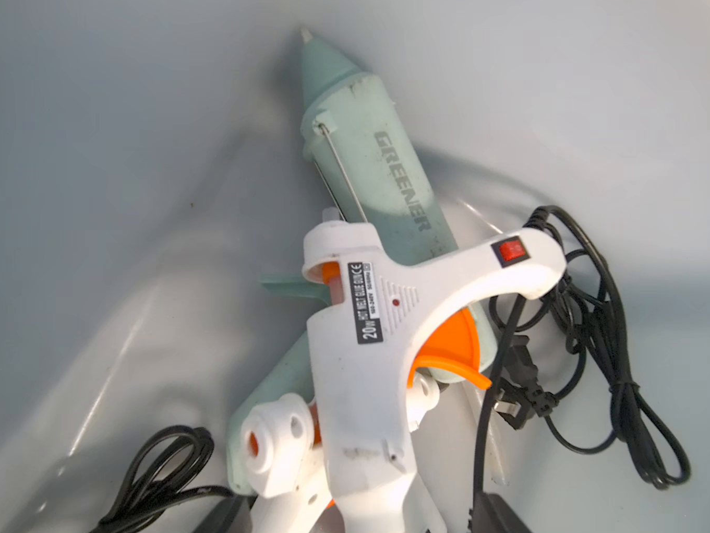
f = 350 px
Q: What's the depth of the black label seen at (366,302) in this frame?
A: 13.0cm.
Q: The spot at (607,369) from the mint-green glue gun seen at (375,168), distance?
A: 17.1cm.
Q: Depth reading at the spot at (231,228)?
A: 17.0cm.
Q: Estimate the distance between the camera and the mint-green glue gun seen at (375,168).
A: 15.0cm.
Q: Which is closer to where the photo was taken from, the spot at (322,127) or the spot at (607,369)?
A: The spot at (322,127).
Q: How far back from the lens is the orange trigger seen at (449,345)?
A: 13.8cm.
